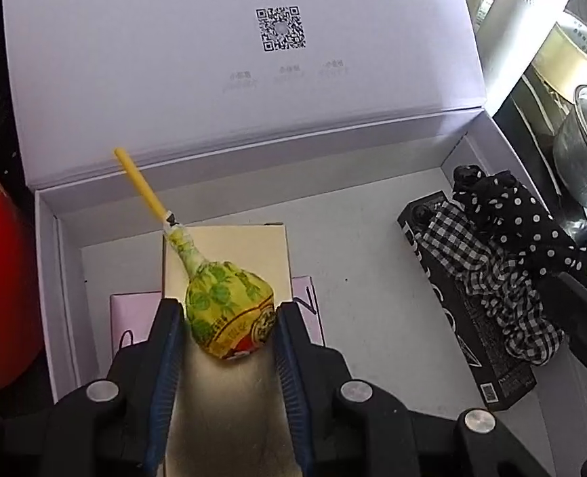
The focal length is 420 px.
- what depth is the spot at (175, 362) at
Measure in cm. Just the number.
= 9.9
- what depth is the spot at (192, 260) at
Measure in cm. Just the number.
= 12.8
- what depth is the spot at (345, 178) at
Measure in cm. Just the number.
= 21.2
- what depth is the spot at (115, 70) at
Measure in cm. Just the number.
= 13.6
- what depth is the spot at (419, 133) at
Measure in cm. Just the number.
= 19.8
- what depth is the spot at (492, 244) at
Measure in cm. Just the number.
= 17.4
